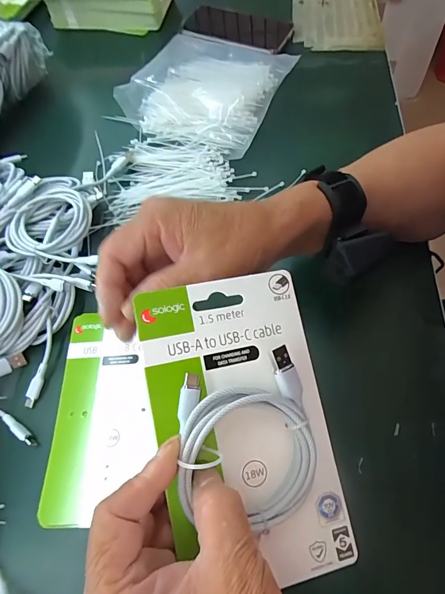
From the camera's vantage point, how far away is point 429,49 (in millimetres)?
1383

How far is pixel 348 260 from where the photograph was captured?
0.268 meters

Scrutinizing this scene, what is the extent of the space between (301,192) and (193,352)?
15.0 centimetres

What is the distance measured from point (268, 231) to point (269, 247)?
1.1cm

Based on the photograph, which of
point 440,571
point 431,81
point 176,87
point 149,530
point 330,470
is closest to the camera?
point 149,530

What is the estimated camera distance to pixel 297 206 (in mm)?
264

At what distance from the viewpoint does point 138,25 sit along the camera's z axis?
0.567 metres

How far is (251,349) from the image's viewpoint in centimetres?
22.0

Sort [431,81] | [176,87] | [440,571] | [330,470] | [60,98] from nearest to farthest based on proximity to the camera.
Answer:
1. [330,470]
2. [440,571]
3. [176,87]
4. [60,98]
5. [431,81]

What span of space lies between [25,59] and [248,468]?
55.6 centimetres

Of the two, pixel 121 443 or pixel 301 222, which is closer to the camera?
pixel 301 222

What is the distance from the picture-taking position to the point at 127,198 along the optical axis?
42.2cm

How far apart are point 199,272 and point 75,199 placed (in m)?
0.212

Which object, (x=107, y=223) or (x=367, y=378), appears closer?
(x=367, y=378)

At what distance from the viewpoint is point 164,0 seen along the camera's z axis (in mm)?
571

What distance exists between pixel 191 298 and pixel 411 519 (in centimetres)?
24.3

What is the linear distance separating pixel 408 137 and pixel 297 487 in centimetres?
31.7

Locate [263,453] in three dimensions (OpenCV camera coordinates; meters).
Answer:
(0.025, 0.093, 0.207)

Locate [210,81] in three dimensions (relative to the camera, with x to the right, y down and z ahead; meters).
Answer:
(-0.012, -0.283, 0.492)

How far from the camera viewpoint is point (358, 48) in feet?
1.661

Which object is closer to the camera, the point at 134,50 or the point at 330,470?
the point at 330,470

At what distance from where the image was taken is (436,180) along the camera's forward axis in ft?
1.028

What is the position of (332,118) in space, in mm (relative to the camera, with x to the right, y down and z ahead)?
(148, -235, 476)
